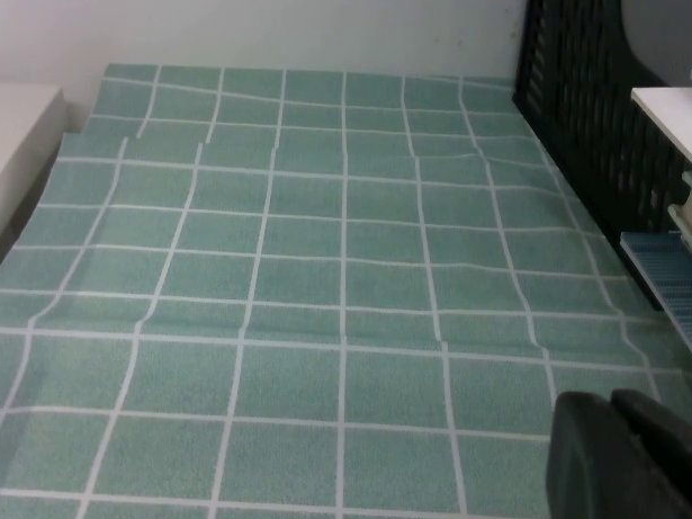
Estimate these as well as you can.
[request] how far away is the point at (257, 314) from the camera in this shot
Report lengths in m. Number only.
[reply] 0.357
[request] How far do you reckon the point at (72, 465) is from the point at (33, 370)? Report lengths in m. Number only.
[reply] 0.060
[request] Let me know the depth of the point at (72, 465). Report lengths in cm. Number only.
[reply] 28.1
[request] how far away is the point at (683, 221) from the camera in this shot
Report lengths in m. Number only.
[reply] 0.310
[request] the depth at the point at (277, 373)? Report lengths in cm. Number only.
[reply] 32.4
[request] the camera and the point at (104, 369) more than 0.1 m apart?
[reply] Yes
